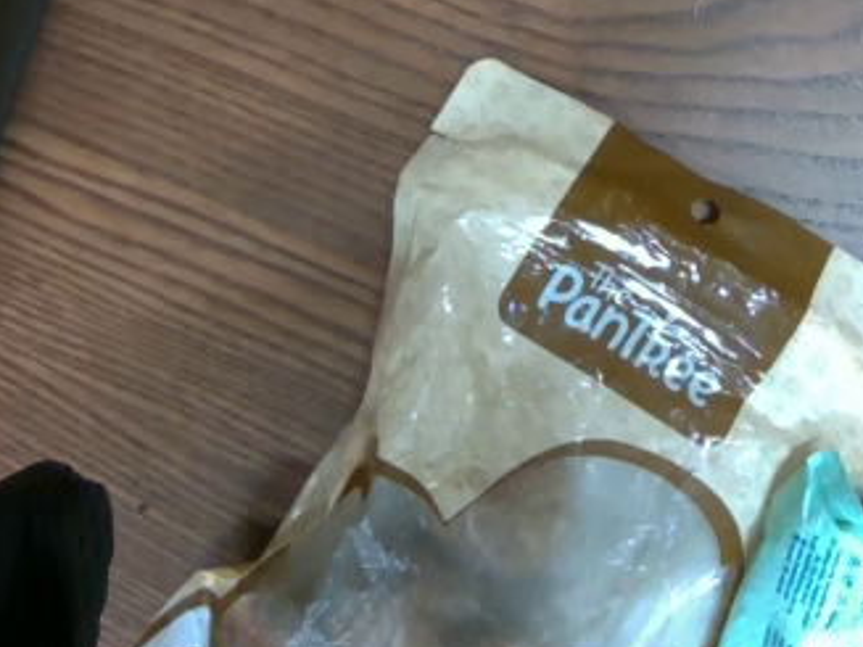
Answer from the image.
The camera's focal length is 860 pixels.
What's the remaining forward stroke to the teal packet seen at [827, 621] (centimeters)? No need to be exact.
7 cm.

need to line the fingers up with the tan Panitee pouch seen at [639, 341], which way, left or right?
Right.

How far to the left or right of where the gripper is pointing is the teal packet seen at [827, 621] (centimeters)? No need to be exact.
8 cm to the right.

